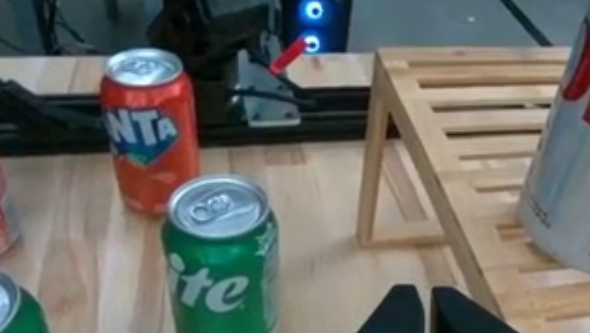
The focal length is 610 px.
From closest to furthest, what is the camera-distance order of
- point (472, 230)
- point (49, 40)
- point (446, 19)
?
point (472, 230)
point (49, 40)
point (446, 19)

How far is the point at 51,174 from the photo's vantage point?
564 millimetres

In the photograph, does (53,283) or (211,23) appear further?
(211,23)

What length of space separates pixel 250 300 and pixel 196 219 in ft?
0.186

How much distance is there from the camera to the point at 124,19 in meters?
2.584

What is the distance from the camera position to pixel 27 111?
0.563 meters

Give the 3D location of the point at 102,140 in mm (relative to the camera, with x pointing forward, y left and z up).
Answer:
(584, 171, 22)

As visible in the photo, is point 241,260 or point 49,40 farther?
point 49,40

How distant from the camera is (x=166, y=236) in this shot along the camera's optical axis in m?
0.341

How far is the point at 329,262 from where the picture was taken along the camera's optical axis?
47.9 centimetres

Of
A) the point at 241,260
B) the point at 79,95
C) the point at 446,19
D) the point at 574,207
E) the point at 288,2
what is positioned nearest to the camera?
the point at 574,207

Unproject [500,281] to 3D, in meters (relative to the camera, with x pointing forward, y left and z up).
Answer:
(0.240, -0.084, -0.047)

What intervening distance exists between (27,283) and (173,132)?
149 mm

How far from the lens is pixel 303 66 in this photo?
29.08 inches

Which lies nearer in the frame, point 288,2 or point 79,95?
point 79,95

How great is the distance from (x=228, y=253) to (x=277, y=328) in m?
0.096

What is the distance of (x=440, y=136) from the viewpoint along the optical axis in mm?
326

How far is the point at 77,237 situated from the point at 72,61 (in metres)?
0.302

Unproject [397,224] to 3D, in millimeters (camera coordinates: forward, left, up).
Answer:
(508, -87, -49)

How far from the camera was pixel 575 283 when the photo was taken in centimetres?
23.7

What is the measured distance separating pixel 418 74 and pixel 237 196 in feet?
0.441

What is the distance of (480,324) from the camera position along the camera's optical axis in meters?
0.083

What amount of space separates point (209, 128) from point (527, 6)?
295.2 cm
